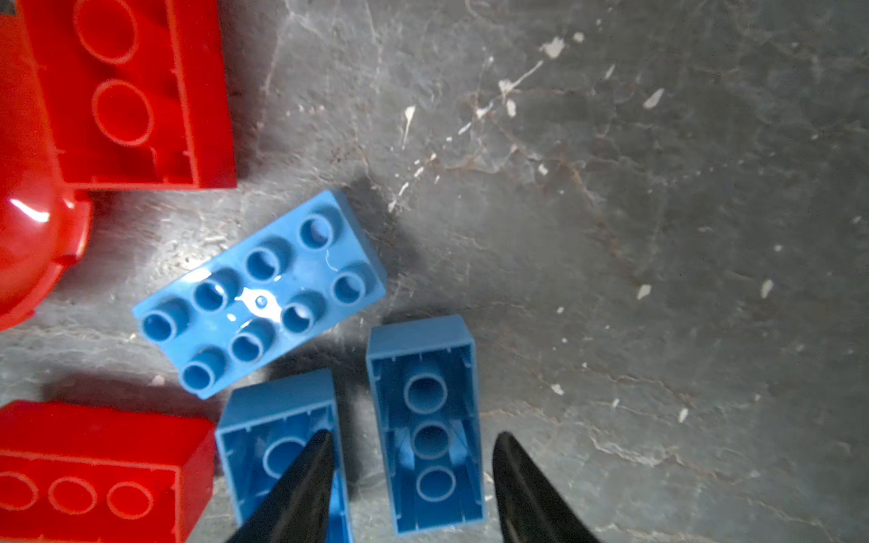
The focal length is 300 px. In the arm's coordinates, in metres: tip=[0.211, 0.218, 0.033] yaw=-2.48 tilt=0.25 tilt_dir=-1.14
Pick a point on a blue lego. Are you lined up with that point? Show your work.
Blue lego: pixel (273, 415)
Spot straight below the gripper: (414, 441)
Gap right in the image: about -0.043 m
Gap up in the image: about 0.010 m
Image right, in the arm's axes = (cos(yaw), sin(yaw)) = (cos(-2.48), sin(-2.48)) = (-0.789, -0.614)
Image up, in the arm's axes = (-sin(yaw), cos(yaw)) = (0.614, -0.789)
Move = gap right * image right + gap up * image up = -0.043 * (-0.789, -0.614) + 0.010 * (0.614, -0.789) = (0.040, 0.019) m
Goal = tip + move = (0.211, 0.218) + (0.040, 0.019) = (0.251, 0.237) m
Distance to move = sqrt(0.040^2 + 0.019^2) = 0.044 m
Lined up (within 0.02 m)? 0.044 >= 0.02, so no
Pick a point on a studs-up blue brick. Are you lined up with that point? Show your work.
Studs-up blue brick: pixel (303, 274)
Spot straight below the gripper: (414, 441)
Gap right in the image: about -0.030 m
Gap up in the image: about 0.050 m
Image right, in the arm's axes = (cos(yaw), sin(yaw)) = (cos(-2.48), sin(-2.48)) = (-0.789, -0.614)
Image up, in the arm's axes = (-sin(yaw), cos(yaw)) = (0.614, -0.789)
Move = gap right * image right + gap up * image up = -0.030 * (-0.789, -0.614) + 0.050 * (0.614, -0.789) = (0.054, -0.021) m
Goal = tip + move = (0.211, 0.218) + (0.054, -0.021) = (0.265, 0.197) m
Distance to move = sqrt(0.054^2 + (-0.021)^2) = 0.058 m
Lined up (within 0.02 m)? 0.058 >= 0.02, so no
